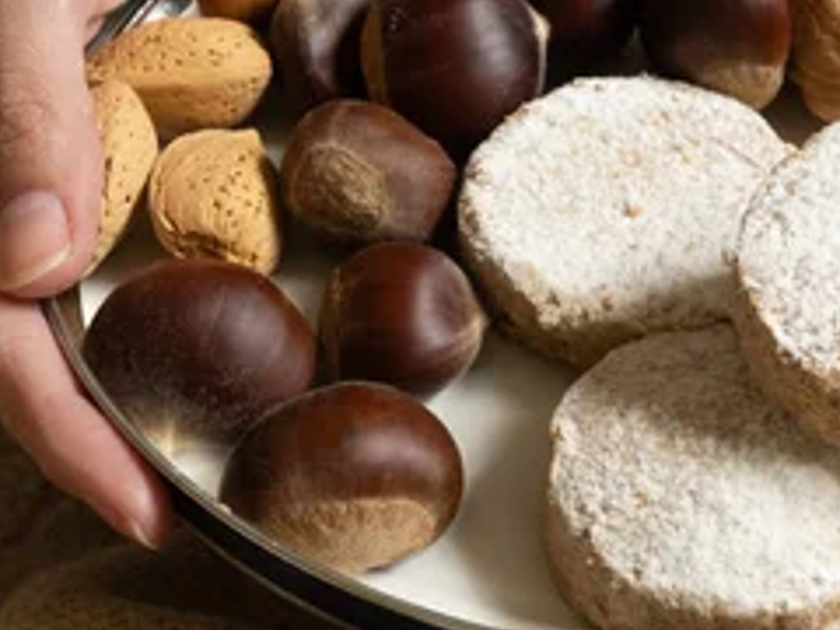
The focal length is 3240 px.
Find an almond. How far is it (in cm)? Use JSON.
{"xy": [120, 159], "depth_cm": 50.7}
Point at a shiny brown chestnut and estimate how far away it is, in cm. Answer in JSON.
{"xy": [348, 477], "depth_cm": 47.0}
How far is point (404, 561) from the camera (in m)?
0.484
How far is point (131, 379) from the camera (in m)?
0.486
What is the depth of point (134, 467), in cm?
48.5
